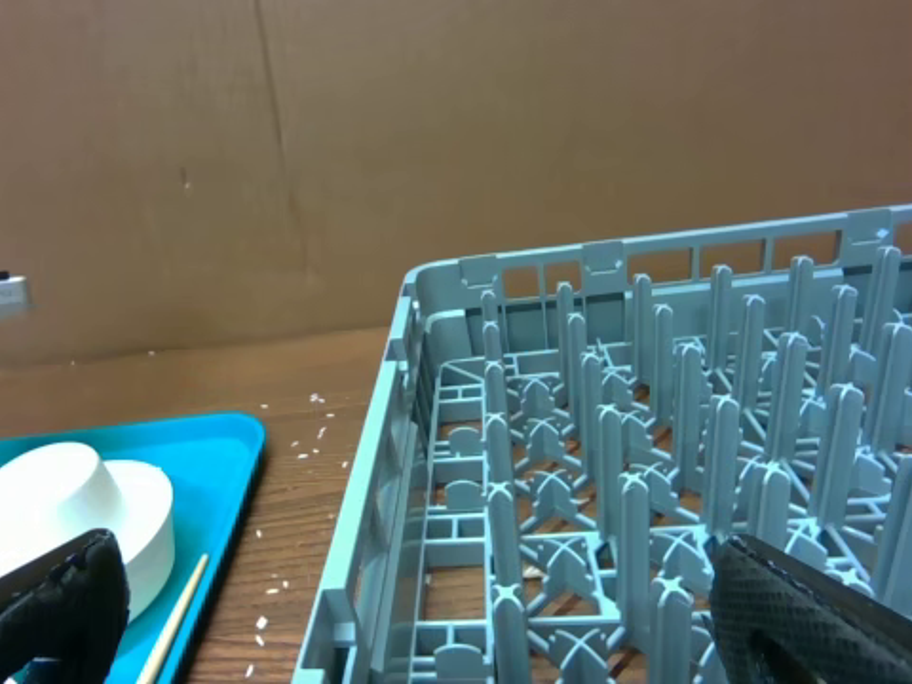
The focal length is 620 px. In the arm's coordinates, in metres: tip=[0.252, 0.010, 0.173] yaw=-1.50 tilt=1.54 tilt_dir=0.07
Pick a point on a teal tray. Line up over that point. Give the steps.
Teal tray: pixel (204, 447)
Spot straight below the gripper: below the picture
Gap right in the picture ≈ -0.194 m
Gap up in the picture ≈ 0.321 m
Picture right, in the arm's axes = (cos(yaw), sin(yaw)) = (cos(-1.50), sin(-1.50)) = (0.071, -0.997)
Picture up, in the arm's axes = (-sin(yaw), cos(yaw)) = (0.997, 0.071)
Move = gap right · picture right + gap up · picture up = -0.194 · (0.071, -0.997) + 0.321 · (0.997, 0.071) = (0.306, 0.216) m
New position = tip + move = (0.252, 0.010) + (0.306, 0.216) = (0.558, 0.226) m
Distance to move = √(0.306² + 0.216²) = 0.375 m
Already lined up (within 0.02 m)? 0.375 ≥ 0.02, so no
